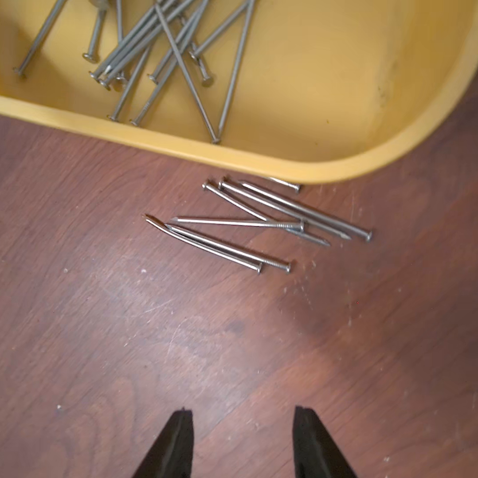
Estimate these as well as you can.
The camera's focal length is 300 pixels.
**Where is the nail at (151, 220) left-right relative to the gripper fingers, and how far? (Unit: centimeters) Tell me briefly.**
It comes to 5.5 cm to the left.

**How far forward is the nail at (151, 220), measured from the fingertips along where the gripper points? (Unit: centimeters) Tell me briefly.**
Estimated 10.0 cm.

